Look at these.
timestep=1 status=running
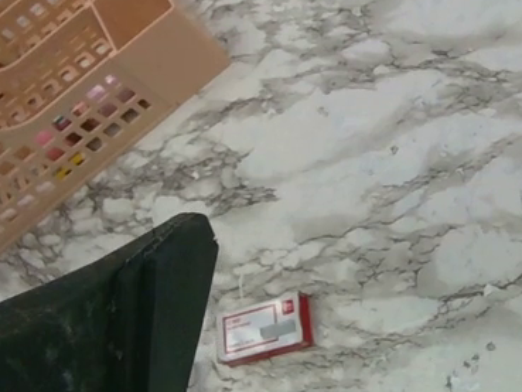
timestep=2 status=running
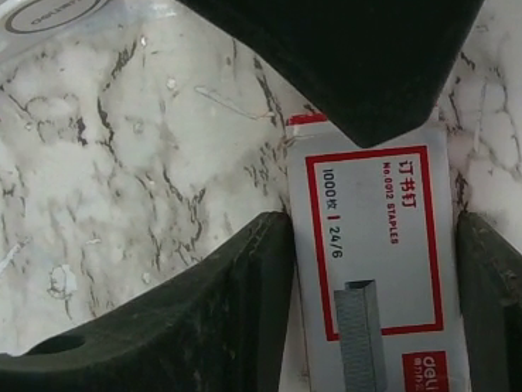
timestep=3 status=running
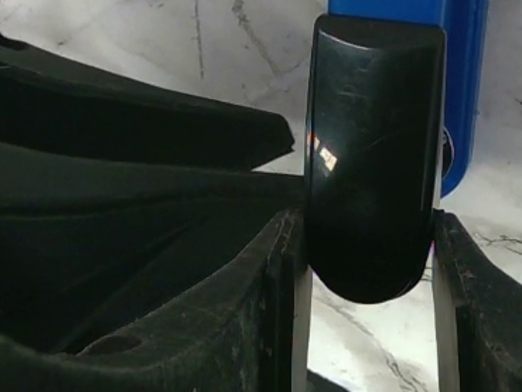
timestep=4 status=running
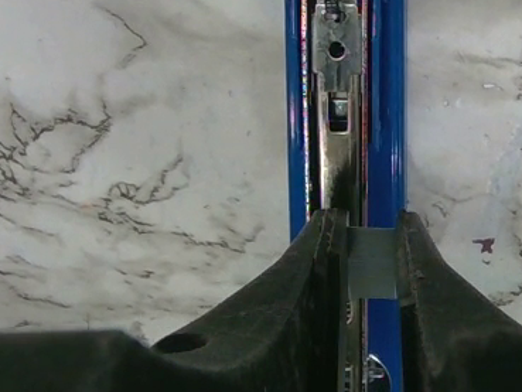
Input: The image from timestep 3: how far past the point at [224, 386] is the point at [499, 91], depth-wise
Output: 77 millimeters farther.
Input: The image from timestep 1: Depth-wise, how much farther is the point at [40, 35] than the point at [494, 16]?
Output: Looks like 217 millimeters.
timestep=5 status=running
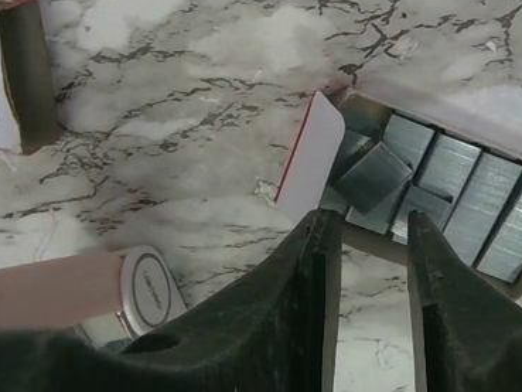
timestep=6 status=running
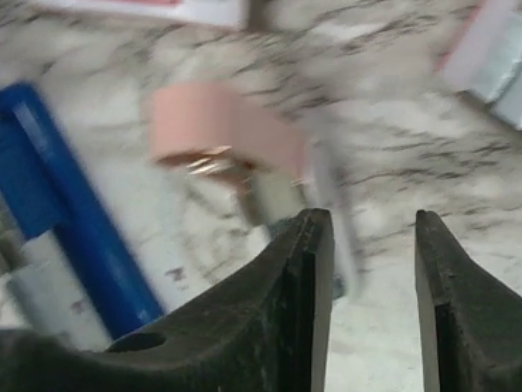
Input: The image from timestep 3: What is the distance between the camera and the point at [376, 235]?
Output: It's about 125 millimeters away.
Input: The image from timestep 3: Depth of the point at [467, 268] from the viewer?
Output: It's 100 millimeters away.
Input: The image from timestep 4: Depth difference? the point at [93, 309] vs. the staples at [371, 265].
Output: Roughly 85 millimeters.
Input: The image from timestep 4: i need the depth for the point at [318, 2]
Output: Its depth is about 137 millimeters.
